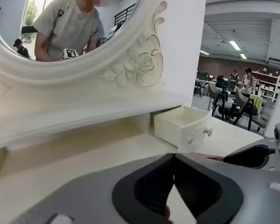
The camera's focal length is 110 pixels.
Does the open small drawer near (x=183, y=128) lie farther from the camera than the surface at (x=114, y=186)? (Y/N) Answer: Y
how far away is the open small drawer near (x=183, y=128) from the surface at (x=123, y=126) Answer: 0.198 m
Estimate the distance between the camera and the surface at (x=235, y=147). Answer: 0.218 m
